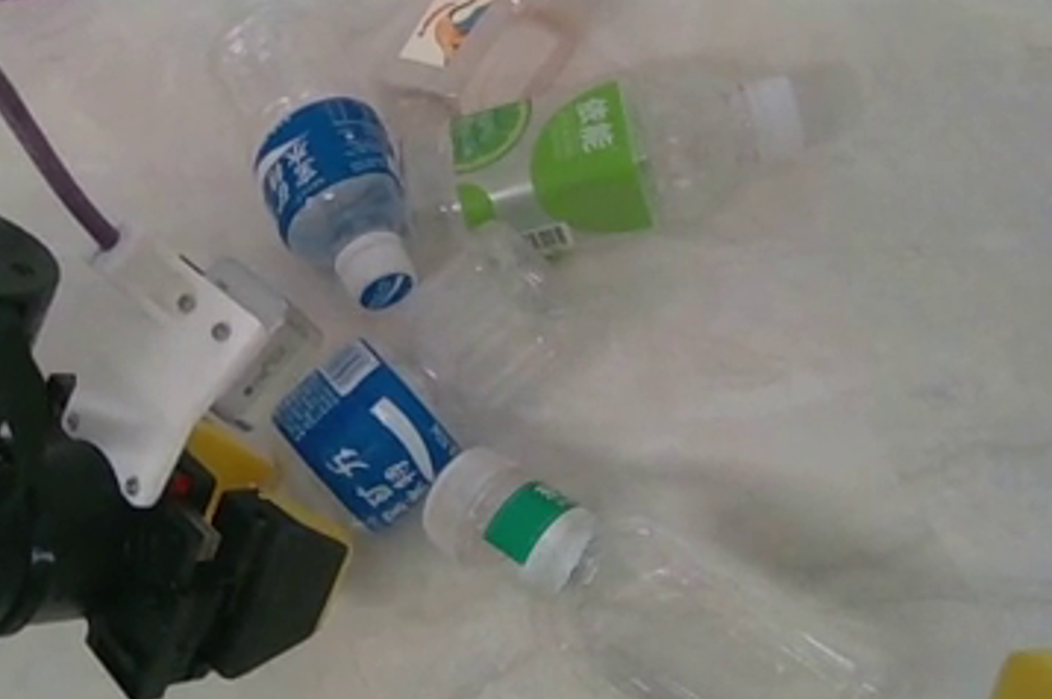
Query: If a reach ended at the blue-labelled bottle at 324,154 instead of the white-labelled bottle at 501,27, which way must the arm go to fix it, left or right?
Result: right
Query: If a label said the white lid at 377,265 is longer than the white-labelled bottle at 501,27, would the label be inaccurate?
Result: yes
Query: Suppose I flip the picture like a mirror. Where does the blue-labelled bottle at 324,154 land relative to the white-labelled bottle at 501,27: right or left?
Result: right
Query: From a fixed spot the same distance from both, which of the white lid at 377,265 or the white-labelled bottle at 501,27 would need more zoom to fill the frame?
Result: the white lid
